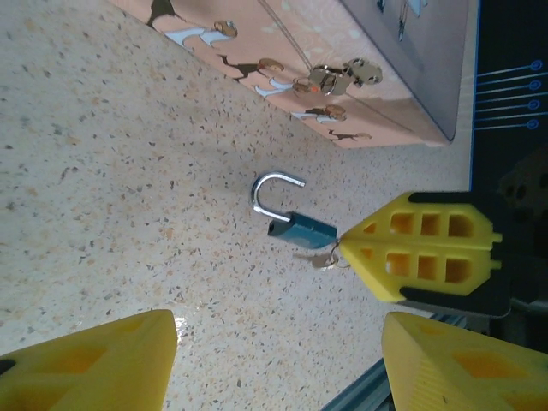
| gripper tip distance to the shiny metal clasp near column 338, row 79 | 0.124m |
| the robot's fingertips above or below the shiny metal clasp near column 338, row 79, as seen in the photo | below |
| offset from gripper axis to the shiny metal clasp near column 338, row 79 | 0.029m to the right, 0.054m up |
